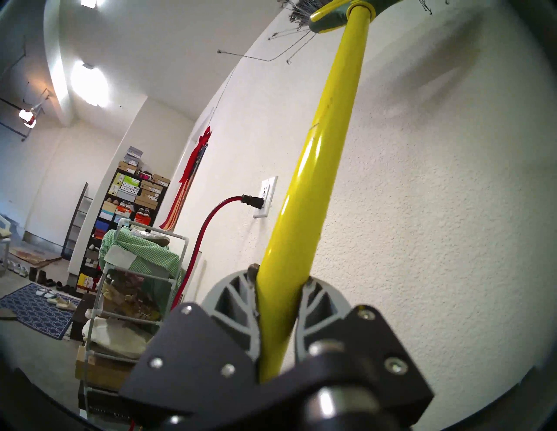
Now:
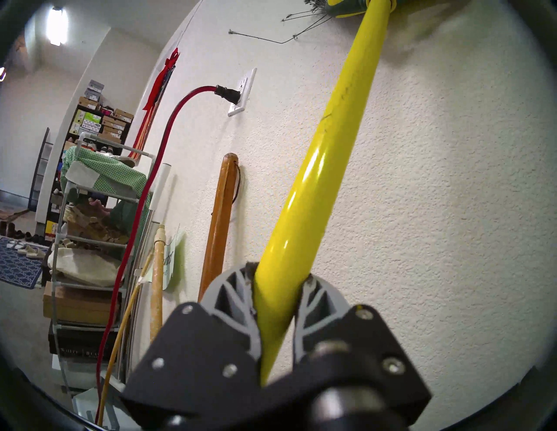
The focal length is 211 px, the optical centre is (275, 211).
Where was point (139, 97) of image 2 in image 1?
[175, 164]
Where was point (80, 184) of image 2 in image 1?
[117, 265]
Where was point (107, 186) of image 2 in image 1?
[143, 267]
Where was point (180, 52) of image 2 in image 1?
[212, 130]
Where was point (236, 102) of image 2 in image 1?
[260, 207]
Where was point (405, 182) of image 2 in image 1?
[407, 338]
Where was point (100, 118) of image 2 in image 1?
[139, 182]
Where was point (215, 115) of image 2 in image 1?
[242, 212]
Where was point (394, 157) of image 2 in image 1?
[398, 310]
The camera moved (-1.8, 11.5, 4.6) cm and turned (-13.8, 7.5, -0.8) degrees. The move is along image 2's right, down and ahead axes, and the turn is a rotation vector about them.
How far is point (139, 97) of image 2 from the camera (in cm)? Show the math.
In image 1: (175, 164)
Lens distortion: too large to triangulate
Depth ≈ 275.0 cm
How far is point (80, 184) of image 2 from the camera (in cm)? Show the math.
In image 1: (117, 265)
Lens distortion: too large to triangulate
Depth ≈ 60.3 cm
